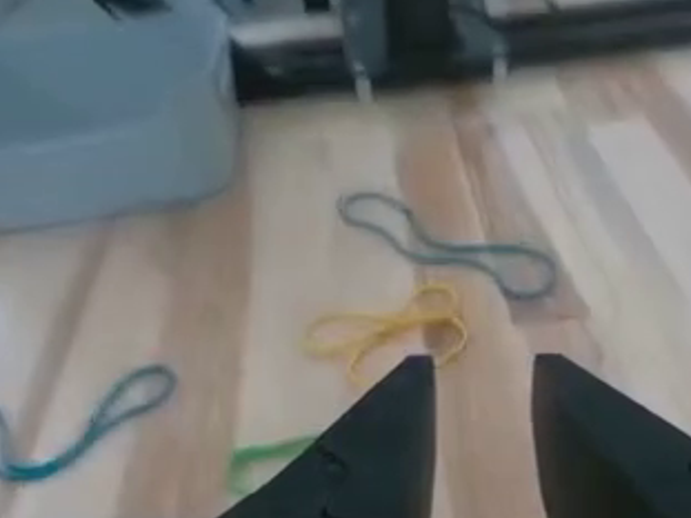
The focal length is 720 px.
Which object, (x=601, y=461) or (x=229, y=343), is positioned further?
(x=229, y=343)

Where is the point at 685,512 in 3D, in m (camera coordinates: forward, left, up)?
(0.059, -0.029, -0.022)

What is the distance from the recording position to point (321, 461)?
0.071 m

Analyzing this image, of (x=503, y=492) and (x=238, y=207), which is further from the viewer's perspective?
(x=238, y=207)

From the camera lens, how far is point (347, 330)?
0.359 metres

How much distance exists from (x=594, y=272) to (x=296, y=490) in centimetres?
32.6

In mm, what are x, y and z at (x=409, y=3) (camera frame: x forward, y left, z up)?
(537, -49, 191)

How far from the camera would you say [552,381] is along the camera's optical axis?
95 millimetres

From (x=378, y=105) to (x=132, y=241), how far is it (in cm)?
21.1

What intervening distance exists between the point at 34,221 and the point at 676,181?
0.396m

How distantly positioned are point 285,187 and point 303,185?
1.2cm

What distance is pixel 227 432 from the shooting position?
1.052ft

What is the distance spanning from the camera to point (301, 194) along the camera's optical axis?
464 millimetres

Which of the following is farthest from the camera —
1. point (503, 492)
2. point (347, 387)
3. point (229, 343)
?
point (229, 343)

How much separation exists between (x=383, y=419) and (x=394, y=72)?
0.504 metres

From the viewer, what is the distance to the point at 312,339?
358 millimetres

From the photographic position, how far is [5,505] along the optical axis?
0.309 metres

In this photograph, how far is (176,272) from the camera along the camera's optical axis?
0.419 m

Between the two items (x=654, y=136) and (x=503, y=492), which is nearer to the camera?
(x=503, y=492)

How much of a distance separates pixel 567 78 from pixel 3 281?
16.17 inches

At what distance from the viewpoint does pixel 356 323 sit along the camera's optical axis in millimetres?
361

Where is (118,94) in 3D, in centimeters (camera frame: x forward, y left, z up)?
(54.4, 16.4, 12.0)

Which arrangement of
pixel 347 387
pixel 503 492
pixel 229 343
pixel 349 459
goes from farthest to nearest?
1. pixel 229 343
2. pixel 347 387
3. pixel 503 492
4. pixel 349 459
